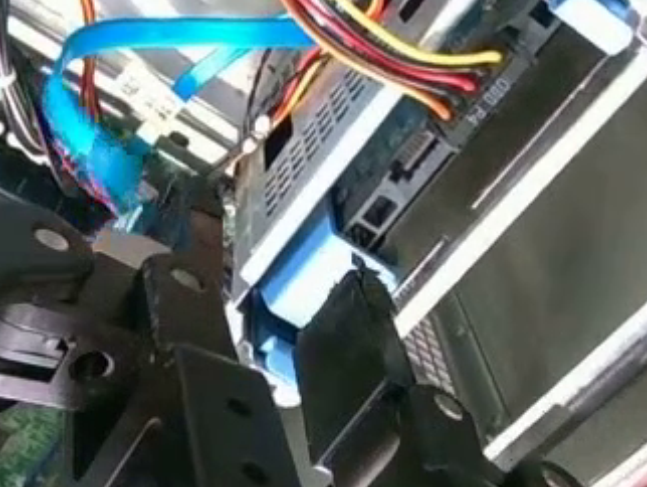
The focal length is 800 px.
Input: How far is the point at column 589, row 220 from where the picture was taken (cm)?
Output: 27.4 centimetres.
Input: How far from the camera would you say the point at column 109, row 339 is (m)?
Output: 0.102 metres.
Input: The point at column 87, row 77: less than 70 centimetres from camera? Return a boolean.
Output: True
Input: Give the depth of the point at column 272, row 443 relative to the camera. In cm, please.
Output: 8.5 centimetres.
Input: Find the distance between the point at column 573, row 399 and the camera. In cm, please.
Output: 20.9 centimetres.
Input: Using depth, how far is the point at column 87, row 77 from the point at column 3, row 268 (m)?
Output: 0.208 metres.
